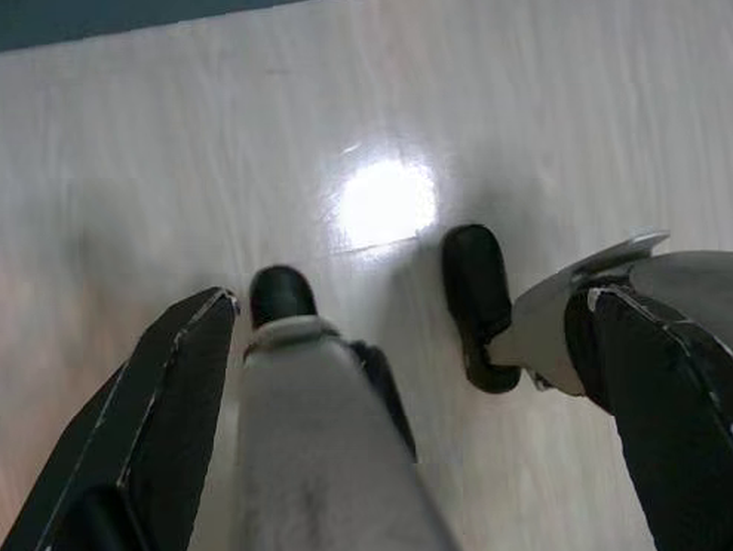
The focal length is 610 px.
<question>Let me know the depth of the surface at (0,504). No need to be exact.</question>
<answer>25 inches</answer>
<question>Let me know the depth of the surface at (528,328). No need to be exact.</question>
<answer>18 inches</answer>
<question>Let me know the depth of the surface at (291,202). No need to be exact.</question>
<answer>26 inches</answer>
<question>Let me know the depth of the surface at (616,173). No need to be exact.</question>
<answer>27 inches</answer>
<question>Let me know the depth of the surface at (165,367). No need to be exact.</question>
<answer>3 inches</answer>
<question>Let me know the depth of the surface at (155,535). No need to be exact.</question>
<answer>3 inches</answer>
